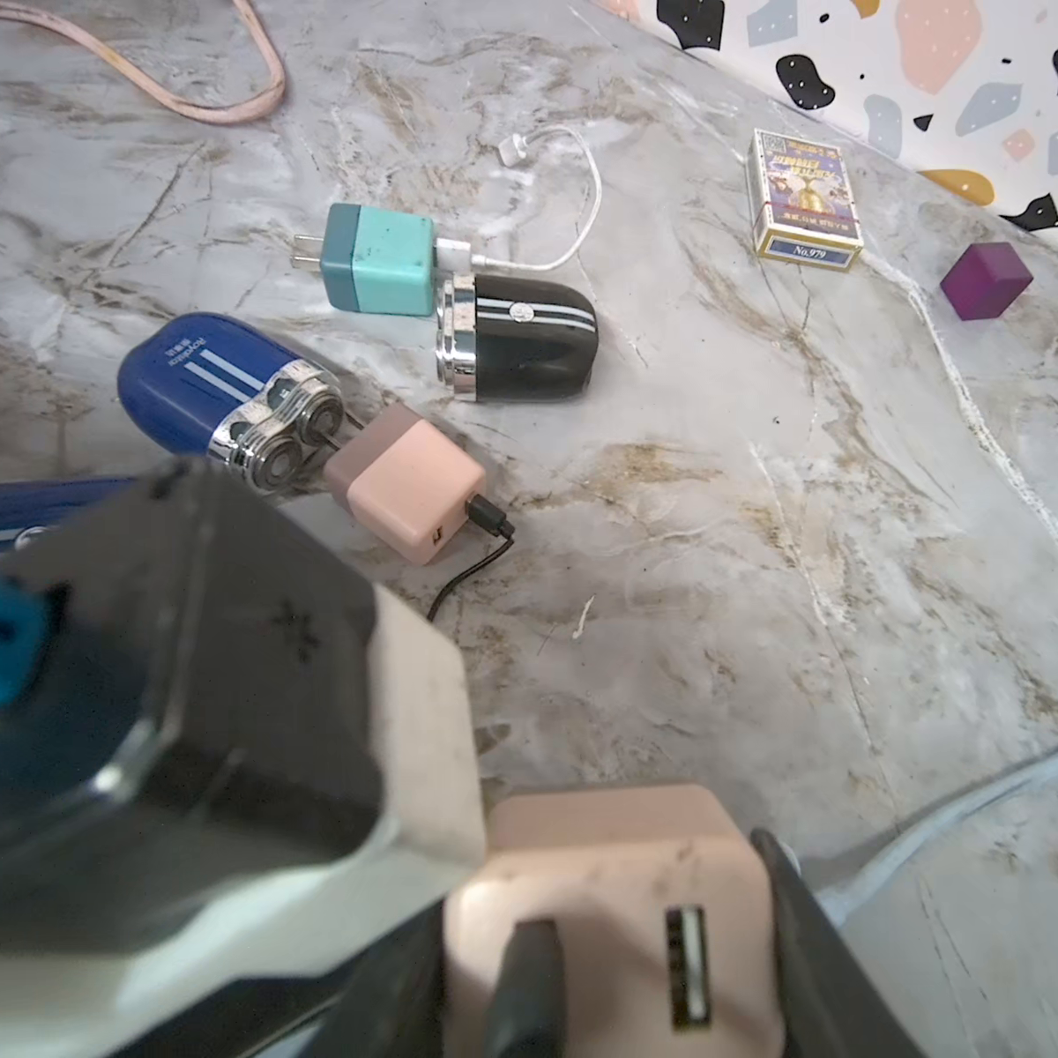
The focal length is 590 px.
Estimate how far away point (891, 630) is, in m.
0.256
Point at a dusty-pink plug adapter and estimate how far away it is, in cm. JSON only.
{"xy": [403, 479], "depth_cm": 21.7}
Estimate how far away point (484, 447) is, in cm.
26.1
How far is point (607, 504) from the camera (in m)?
0.259
